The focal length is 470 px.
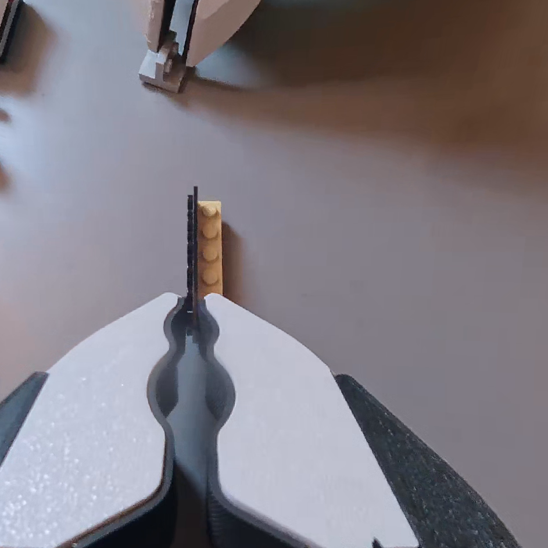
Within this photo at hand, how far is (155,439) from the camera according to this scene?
0.07 meters

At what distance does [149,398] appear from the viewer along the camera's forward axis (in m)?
0.08

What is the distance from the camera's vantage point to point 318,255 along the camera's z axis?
172mm

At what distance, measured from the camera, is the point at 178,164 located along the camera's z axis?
17.5 cm

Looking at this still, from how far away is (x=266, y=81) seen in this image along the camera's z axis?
0.20 m

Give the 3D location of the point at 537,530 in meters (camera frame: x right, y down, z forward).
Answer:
(0.078, 0.080, 0.150)

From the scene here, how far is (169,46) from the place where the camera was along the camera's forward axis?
0.603 feet

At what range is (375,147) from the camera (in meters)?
0.20

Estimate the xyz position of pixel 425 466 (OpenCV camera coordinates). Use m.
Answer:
(0.024, 0.032, 0.078)

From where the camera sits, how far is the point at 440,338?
16.9cm
